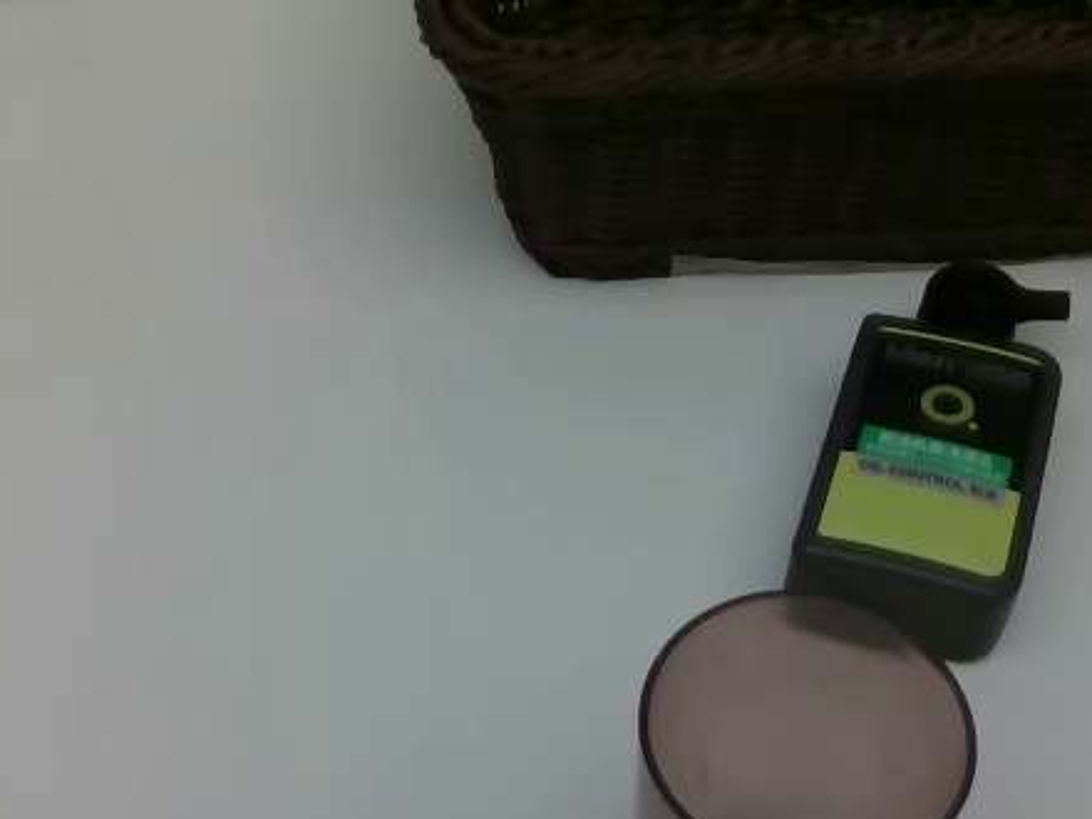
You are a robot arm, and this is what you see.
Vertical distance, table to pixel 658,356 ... 0.0cm
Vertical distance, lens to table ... 36.7cm
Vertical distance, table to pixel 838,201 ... 3.5cm
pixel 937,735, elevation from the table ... 9.5cm
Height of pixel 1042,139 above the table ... 6.1cm
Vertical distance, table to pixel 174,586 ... 0.0cm
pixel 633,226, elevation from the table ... 2.7cm
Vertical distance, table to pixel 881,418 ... 3.8cm
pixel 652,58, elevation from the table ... 9.9cm
